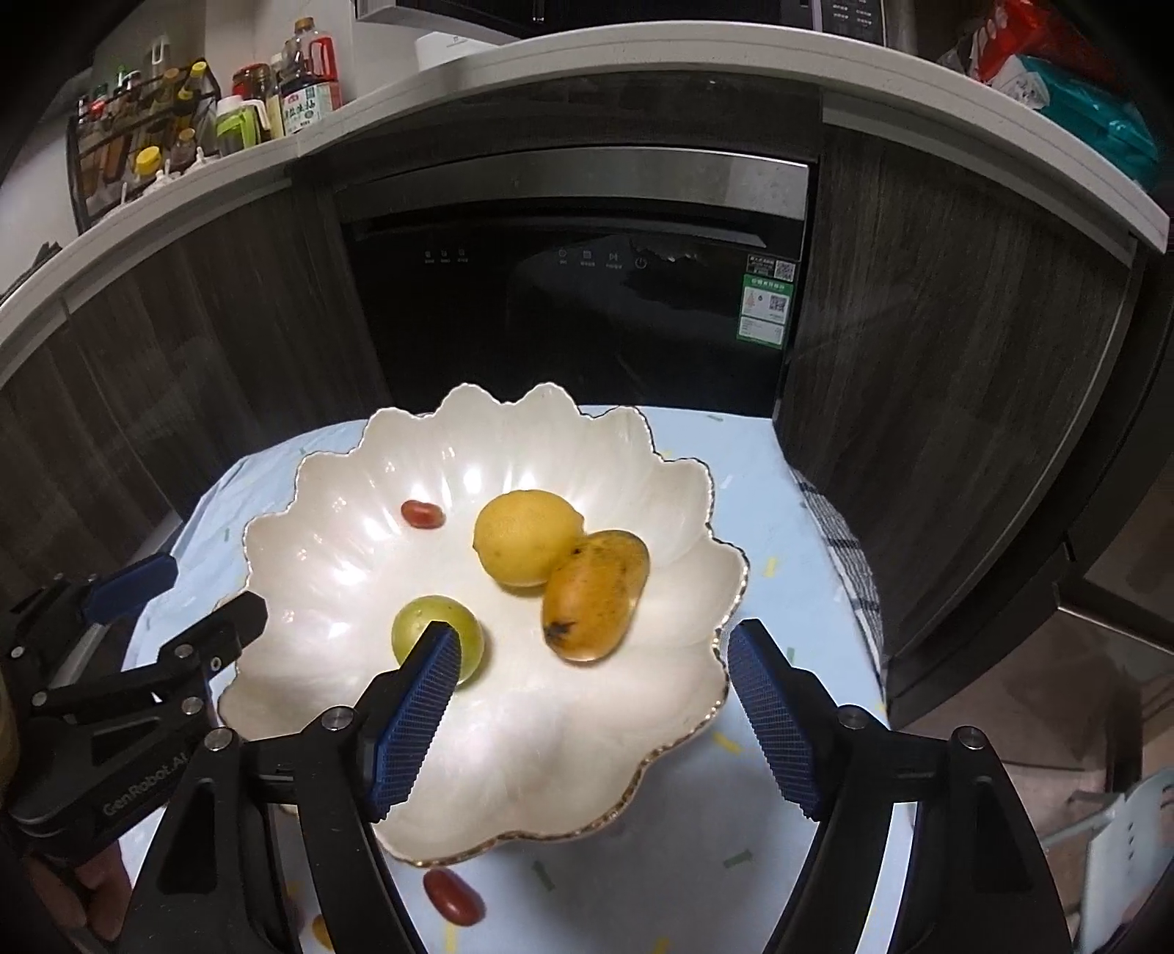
Of the mango @ (593, 591) and the red oval fruit @ (422, 514), the camera is closer to the mango.
From where the picture was taken, the lemon @ (523, 531) is about 229 mm away.
The width across the lemon @ (523, 531) works out to 50 mm.
The breadth of the mango @ (593, 591) is about 45 mm.
Physically, the mango @ (593, 591) is about 72 mm in length.
